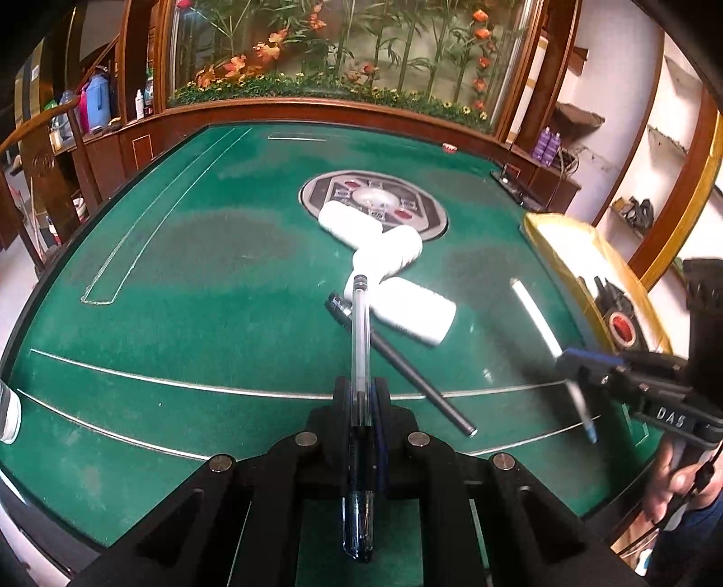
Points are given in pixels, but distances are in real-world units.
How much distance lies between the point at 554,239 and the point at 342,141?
45.4 cm

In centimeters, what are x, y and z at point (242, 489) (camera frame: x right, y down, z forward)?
(-3.3, 5.0, 6.2)

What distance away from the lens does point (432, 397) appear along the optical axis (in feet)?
0.579

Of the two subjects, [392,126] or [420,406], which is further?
[392,126]

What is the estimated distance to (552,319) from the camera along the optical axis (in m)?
0.257

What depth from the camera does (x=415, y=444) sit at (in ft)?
0.249

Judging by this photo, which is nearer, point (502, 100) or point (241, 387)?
point (241, 387)

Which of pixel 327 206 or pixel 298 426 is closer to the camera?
pixel 298 426

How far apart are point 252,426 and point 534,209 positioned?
590 mm

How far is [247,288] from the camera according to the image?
21.4 centimetres

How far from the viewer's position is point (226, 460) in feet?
0.220

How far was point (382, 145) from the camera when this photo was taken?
532mm

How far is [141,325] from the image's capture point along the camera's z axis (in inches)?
6.76

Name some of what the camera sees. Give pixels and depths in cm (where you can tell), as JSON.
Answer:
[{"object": "black pen", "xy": [397, 361], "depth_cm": 18.8}, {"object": "clear pen", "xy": [360, 361]}, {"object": "green table", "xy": [180, 271], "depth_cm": 21.4}]

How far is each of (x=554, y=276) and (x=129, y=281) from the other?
1.614 ft

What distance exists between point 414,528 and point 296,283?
200 mm

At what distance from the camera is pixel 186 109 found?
2.885ft

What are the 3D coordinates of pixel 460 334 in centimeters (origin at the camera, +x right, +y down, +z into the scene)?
(8.6, 1.9, 22.0)
